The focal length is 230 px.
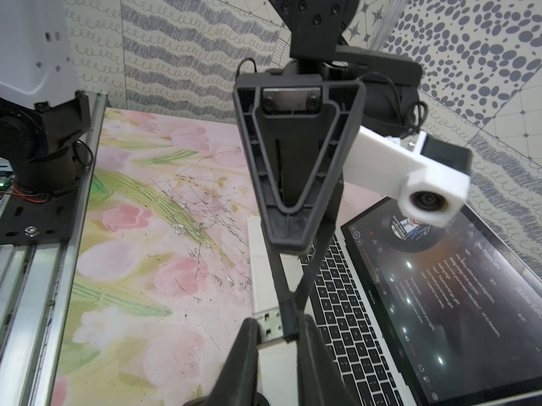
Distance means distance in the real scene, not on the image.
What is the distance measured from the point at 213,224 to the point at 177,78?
0.406 m

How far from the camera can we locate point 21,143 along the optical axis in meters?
0.255

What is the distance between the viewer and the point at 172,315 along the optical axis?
29.3 cm

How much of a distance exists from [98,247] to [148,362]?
16.2cm

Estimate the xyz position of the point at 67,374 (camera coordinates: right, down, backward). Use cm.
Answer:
(-20.0, 15.7, -23.0)

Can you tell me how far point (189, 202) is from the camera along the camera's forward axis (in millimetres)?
425

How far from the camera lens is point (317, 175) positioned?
9.6cm

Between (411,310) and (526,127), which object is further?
(526,127)

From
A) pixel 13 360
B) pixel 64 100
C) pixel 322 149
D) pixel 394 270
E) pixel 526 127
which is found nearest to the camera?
pixel 322 149

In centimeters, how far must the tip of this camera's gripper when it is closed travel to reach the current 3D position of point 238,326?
24.3

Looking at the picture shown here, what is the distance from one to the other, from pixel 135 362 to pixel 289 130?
28.3cm

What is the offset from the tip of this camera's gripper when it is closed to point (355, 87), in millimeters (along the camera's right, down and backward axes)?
(38, -101, -12)

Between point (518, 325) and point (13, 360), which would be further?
point (518, 325)

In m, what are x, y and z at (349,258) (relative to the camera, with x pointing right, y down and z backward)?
(0.154, 0.102, -0.449)

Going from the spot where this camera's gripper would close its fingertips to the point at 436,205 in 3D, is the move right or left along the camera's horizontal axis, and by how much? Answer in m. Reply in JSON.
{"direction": "right", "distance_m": 0.109}

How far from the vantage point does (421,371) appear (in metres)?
0.318

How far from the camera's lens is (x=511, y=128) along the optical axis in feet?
1.513

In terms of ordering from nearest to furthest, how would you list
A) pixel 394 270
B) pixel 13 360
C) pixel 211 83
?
pixel 13 360
pixel 394 270
pixel 211 83

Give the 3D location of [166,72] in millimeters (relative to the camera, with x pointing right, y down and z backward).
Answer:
(-262, -306, -568)

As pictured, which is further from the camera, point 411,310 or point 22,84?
point 411,310

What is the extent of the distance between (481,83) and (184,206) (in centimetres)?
69.2

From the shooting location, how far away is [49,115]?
257 mm

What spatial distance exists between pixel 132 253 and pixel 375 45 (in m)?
0.837

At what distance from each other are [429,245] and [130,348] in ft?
1.442

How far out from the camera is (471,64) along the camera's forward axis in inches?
20.37

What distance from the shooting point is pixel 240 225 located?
428mm

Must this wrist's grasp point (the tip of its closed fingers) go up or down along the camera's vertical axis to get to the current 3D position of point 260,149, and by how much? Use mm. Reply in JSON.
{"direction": "up", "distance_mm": 72}
